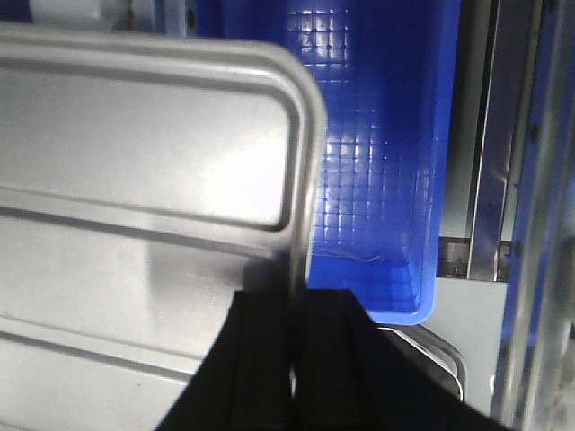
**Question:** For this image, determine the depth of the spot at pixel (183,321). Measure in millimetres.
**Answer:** About 135 millimetres

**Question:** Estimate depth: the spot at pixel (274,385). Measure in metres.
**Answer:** About 0.078 metres

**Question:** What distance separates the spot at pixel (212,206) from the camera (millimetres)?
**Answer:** About 123 millimetres

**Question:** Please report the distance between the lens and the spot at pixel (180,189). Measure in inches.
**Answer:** About 4.9 inches

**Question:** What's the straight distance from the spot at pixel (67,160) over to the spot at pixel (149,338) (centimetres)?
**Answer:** About 6.0 centimetres

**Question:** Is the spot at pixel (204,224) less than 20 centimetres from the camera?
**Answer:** Yes

